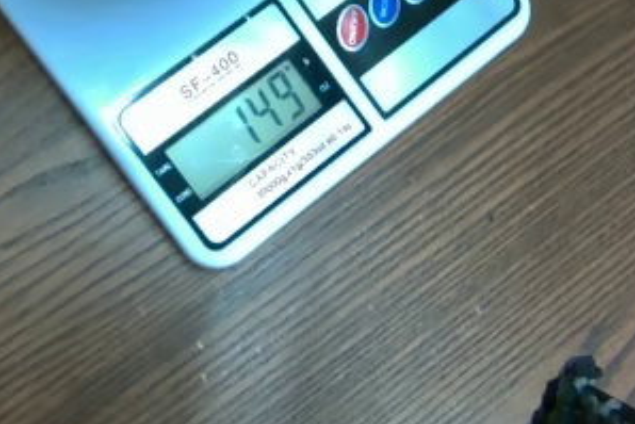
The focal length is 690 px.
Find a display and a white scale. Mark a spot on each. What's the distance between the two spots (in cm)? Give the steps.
Display: at (275, 103), depth ≈ 22.8 cm
White scale: at (248, 58), depth ≈ 22.7 cm
Difference across the image ≈ 1.7 cm
Depth difference = 22.8 - 22.7 = 0.1 cm
Total distance = √(difference across the image² + depth difference²) = √(1.7² + 0.1²) = 1.7 cm
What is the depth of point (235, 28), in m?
0.227
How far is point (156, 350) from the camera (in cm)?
22.9
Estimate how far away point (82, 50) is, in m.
0.221
